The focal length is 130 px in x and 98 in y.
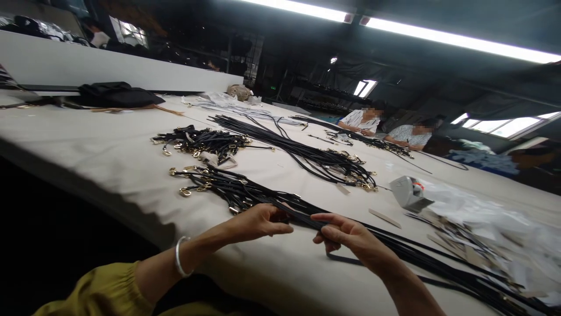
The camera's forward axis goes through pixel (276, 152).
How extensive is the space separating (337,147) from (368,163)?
0.250 m

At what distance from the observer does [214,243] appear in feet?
0.720

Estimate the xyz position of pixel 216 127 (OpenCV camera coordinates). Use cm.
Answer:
(-36.5, -20.2, 82.3)

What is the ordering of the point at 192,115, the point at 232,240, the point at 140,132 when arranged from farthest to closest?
the point at 192,115, the point at 140,132, the point at 232,240

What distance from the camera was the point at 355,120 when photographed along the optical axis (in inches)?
71.11

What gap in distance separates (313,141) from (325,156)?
287 mm

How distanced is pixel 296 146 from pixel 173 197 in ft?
2.037

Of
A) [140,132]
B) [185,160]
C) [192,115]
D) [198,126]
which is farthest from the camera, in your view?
[192,115]

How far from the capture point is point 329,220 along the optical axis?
0.281m

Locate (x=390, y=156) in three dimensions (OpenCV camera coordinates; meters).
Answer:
(1.015, 0.043, 1.200)

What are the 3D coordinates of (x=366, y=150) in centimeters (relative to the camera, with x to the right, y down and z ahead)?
(77.7, -2.7, 116.1)

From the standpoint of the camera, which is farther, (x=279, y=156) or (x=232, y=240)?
(x=279, y=156)

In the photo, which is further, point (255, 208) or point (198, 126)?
point (198, 126)

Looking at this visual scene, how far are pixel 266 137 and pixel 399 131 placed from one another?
2013 millimetres

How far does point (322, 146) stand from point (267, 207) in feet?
2.654

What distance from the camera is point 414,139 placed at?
182.1cm

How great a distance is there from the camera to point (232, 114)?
110.6 cm

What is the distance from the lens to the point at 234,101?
149.8 cm

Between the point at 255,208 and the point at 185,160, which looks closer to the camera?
the point at 255,208

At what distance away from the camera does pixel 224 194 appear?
0.407 metres

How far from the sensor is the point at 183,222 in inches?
12.90

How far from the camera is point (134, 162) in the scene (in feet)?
1.475

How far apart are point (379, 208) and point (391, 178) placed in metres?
0.387
